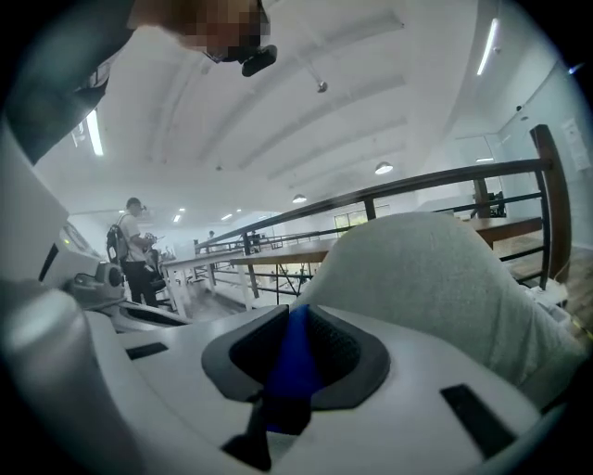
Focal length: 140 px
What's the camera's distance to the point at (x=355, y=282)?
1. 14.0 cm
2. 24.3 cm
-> 2
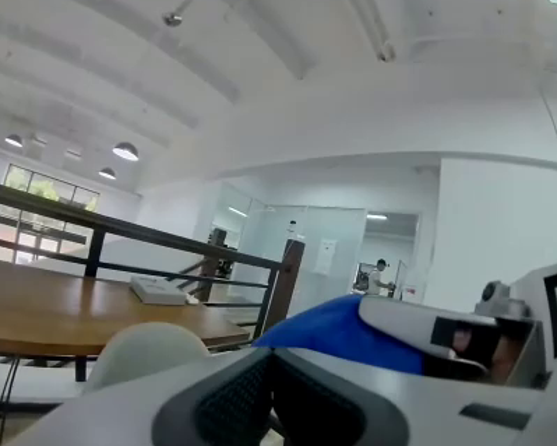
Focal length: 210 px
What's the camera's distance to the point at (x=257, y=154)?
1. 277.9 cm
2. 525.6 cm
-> 1
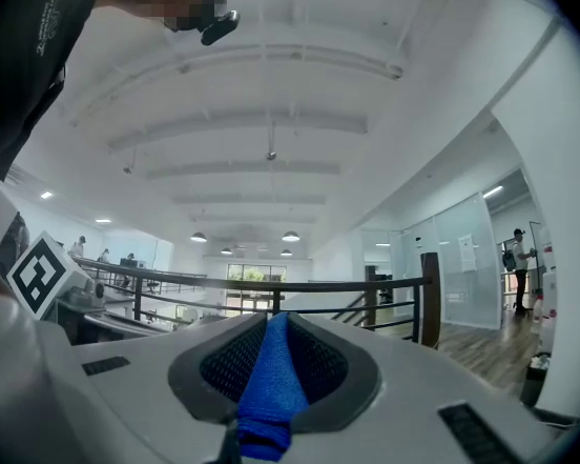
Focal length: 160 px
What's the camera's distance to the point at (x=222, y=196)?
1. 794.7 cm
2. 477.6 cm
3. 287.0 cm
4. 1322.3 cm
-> 2
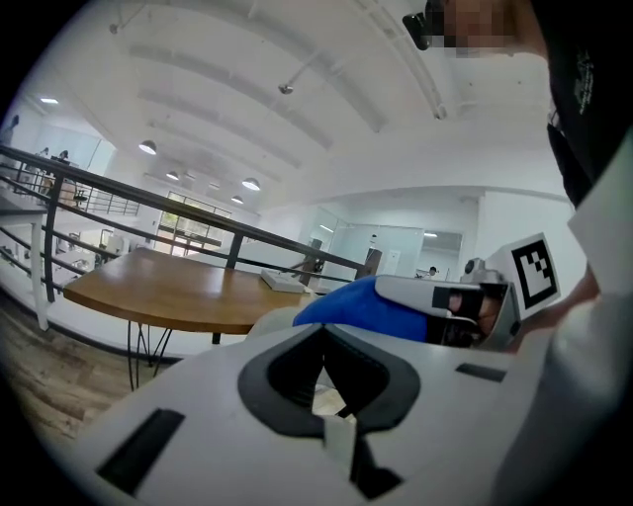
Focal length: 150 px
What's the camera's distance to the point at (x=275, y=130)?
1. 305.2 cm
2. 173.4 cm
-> 1
